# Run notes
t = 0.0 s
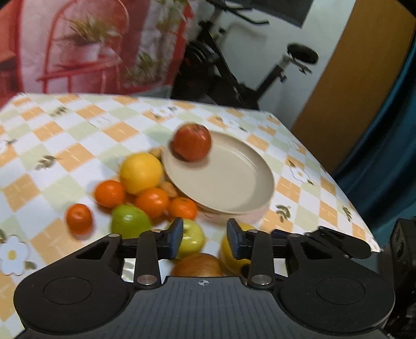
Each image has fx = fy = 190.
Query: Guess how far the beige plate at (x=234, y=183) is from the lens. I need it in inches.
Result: 12.9
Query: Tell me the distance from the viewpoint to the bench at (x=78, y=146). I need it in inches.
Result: 11.1
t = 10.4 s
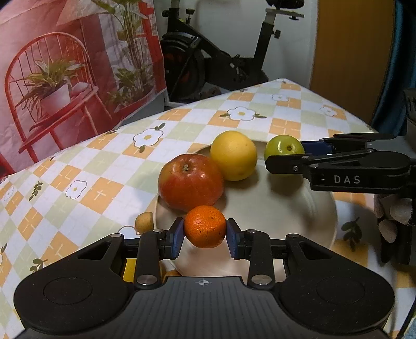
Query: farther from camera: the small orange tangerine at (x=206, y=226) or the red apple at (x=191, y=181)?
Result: red apple
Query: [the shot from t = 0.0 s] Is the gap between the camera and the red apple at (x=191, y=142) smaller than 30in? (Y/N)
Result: Y
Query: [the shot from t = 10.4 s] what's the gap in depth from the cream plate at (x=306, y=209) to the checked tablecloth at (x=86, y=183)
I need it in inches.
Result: 2.9
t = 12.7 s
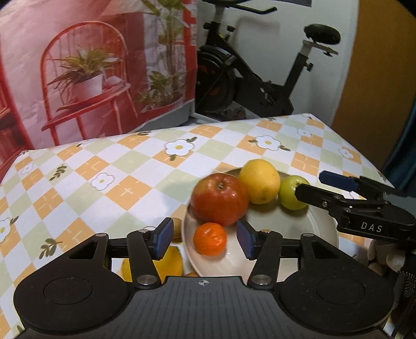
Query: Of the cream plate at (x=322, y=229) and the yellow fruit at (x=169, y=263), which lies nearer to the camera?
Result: yellow fruit
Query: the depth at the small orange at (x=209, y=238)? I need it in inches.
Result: 7.6
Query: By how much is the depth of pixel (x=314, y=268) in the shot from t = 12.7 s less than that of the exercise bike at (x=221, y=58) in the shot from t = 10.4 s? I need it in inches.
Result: 32.4
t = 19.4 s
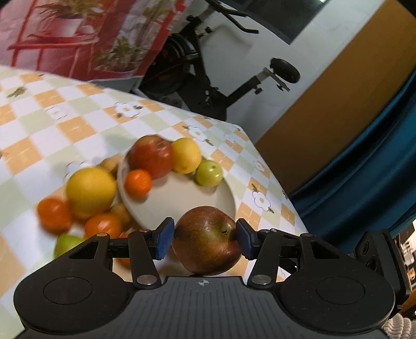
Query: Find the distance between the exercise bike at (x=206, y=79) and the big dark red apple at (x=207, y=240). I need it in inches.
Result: 41.5
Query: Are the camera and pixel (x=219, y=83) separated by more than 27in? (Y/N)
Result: Y
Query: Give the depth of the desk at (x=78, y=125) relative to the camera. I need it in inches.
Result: 10.6
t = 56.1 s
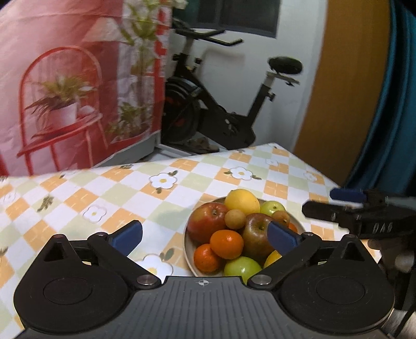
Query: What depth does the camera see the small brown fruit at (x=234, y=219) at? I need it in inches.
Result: 8.7
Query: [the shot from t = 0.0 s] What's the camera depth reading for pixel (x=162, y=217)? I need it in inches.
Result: 9.5
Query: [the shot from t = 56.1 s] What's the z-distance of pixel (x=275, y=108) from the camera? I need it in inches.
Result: 50.1
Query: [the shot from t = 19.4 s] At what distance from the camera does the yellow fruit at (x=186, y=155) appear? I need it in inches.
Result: 11.8
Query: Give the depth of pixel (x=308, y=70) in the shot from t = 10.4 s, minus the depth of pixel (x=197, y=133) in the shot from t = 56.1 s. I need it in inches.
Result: -15.1
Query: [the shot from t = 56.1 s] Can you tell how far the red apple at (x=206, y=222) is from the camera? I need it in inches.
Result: 9.1
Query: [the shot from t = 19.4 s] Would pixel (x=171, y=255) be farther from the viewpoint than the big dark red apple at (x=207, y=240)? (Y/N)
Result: Y
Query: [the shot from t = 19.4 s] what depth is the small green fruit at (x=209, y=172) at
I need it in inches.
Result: 12.7
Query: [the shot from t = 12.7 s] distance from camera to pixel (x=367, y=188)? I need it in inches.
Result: 7.1
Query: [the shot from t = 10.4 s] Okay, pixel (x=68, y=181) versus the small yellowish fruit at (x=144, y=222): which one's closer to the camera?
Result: small yellowish fruit at (x=144, y=222)
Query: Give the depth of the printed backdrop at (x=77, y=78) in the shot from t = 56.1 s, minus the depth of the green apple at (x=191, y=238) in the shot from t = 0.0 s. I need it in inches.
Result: 16.0
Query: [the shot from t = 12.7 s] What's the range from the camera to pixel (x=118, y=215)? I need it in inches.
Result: 9.7
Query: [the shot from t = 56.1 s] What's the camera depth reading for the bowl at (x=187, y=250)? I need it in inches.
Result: 8.8
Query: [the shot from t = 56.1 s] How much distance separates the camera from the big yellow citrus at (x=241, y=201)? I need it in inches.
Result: 10.7
